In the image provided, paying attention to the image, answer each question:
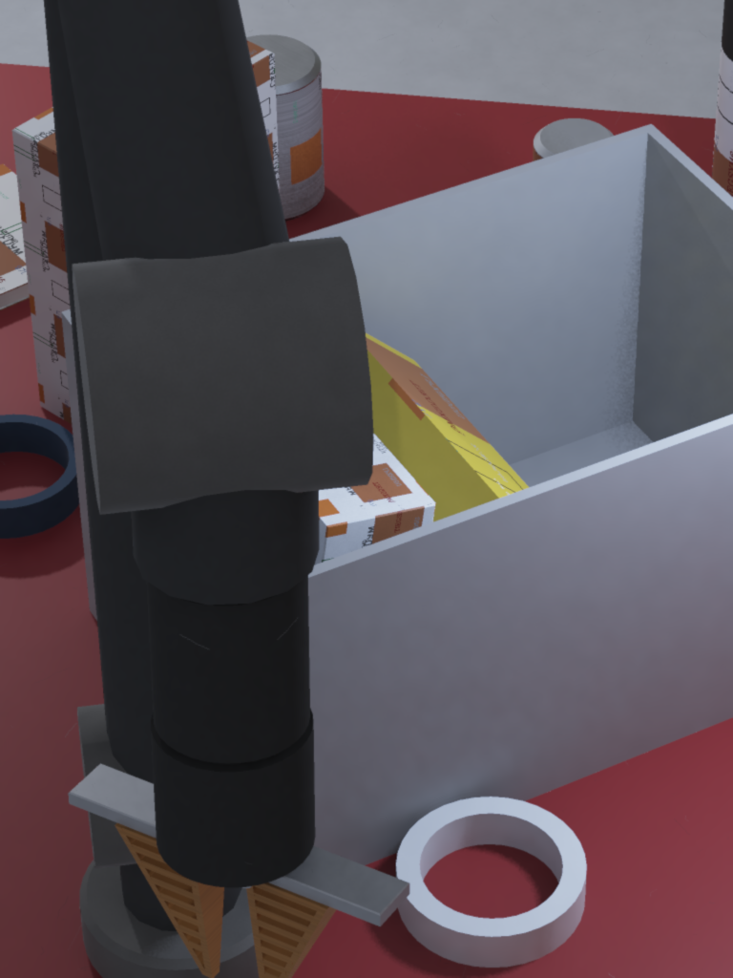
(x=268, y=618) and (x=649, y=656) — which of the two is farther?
(x=649, y=656)

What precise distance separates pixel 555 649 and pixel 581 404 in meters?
0.315

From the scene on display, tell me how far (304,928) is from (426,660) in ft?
1.656

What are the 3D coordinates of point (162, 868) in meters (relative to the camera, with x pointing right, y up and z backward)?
(-0.075, -0.139, -1.143)

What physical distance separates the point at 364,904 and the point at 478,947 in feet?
1.764

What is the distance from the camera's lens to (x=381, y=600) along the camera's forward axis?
61.85 inches

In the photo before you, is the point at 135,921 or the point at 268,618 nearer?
the point at 268,618

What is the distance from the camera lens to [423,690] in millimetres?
1627

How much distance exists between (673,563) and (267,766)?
0.624 meters

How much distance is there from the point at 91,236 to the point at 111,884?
1.599 feet

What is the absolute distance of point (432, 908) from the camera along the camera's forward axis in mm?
1630

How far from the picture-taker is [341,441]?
3.263 feet

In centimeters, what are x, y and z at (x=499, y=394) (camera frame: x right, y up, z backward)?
(8.1, 5.7, -190.1)

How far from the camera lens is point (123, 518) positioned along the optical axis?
138.2 cm

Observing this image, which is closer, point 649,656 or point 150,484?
point 150,484

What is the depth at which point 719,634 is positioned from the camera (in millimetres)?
1721

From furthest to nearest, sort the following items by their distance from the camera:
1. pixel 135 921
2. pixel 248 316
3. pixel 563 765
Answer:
pixel 563 765, pixel 135 921, pixel 248 316

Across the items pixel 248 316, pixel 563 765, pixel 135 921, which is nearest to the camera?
pixel 248 316

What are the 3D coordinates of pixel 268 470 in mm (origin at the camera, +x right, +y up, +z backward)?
(-31, 6, -1000)

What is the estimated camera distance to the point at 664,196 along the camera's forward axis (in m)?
1.840

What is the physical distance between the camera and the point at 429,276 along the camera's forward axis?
5.956ft

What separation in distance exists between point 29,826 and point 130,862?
160mm

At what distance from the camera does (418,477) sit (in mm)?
1687
